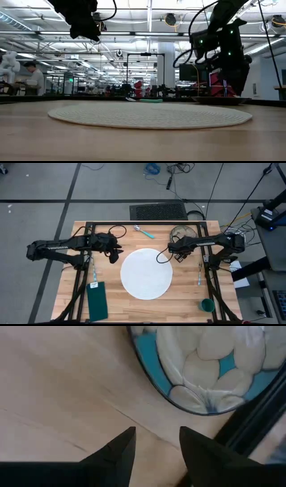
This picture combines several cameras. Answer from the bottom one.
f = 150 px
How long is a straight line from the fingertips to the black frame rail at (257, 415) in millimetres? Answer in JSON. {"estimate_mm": 215}
